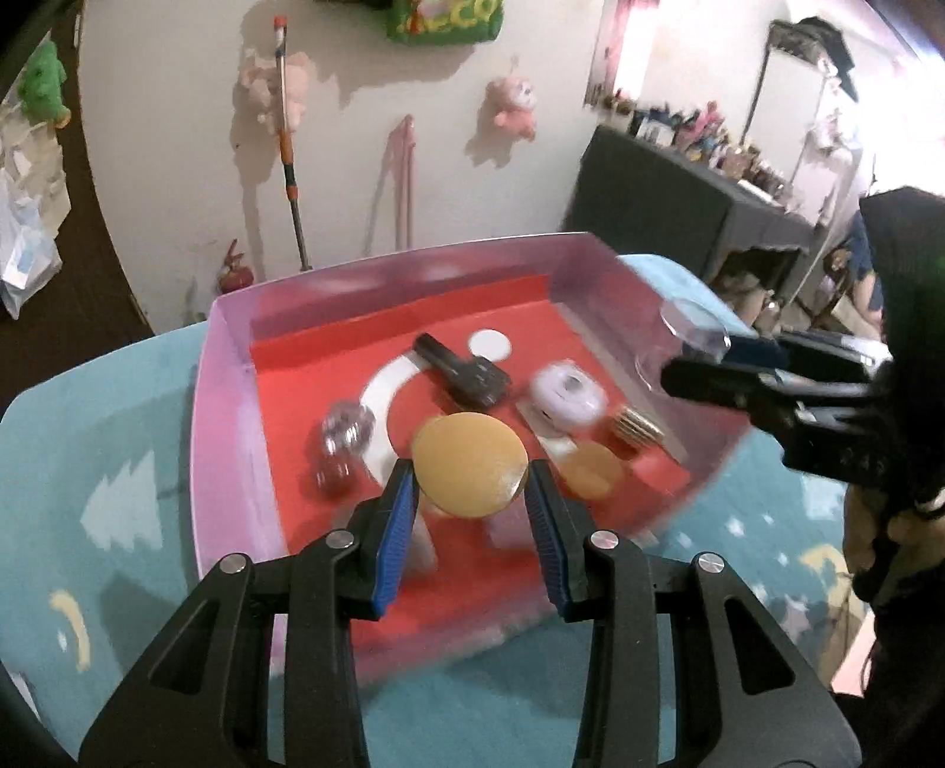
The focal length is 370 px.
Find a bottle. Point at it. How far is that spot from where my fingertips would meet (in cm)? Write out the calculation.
Where the fingertips would meet: at (468, 472), depth ≈ 13.1 cm
Bottle: at (467, 467), depth ≈ 11.5 cm
Ahead = object depth - fingertip depth = 11.5 - 13.1 = -1.6 cm
Right of the fingertips ≈ 0.0 cm
Down from the fingertips ≈ -0.6 cm
Total distance = sqrt(ahead^2 + right^2 + down^2) = sqrt((-1.6)^2 + 0.0^2 + (-0.6)^2) = 1.7 cm
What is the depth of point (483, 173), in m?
1.196
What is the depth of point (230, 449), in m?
0.171
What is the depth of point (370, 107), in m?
0.856
